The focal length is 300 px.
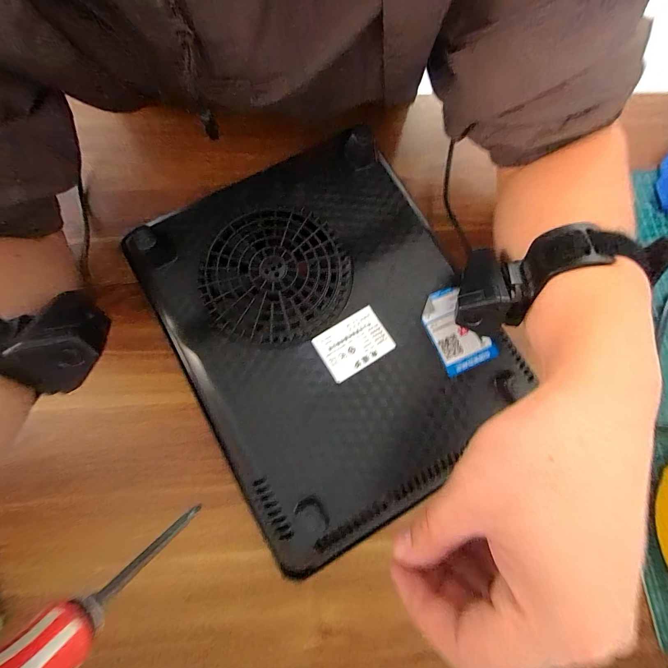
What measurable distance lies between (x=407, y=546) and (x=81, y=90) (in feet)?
1.230

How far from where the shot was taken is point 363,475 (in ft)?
0.854

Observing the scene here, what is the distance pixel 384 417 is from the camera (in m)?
0.276

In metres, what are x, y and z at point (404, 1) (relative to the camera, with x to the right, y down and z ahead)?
(0.039, -0.185, 0.168)

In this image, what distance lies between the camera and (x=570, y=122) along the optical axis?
20.5cm

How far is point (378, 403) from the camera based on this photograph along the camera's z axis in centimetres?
27.8

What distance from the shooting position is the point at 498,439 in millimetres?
139

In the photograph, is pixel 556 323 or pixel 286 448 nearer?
pixel 556 323

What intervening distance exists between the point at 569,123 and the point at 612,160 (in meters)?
0.042

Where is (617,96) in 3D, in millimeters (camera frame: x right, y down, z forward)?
(182, -153, 194)

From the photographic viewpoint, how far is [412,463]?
0.263m

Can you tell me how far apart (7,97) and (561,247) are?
1.153ft

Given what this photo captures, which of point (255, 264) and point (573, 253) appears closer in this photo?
point (573, 253)

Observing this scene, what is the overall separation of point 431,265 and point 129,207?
0.310 meters

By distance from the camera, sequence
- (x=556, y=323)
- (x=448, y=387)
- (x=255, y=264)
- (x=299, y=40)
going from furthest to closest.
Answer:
1. (x=448, y=387)
2. (x=255, y=264)
3. (x=299, y=40)
4. (x=556, y=323)

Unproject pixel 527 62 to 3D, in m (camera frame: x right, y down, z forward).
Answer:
(0.117, -0.164, 0.182)

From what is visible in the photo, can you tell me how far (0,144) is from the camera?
7.42 inches

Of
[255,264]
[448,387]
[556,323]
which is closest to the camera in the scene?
[556,323]

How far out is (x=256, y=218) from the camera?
26.0 cm

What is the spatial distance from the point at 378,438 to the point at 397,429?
0.019 m

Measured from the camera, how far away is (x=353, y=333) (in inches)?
9.57

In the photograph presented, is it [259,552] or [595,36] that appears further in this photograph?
[259,552]

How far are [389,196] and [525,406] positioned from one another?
22.0 centimetres
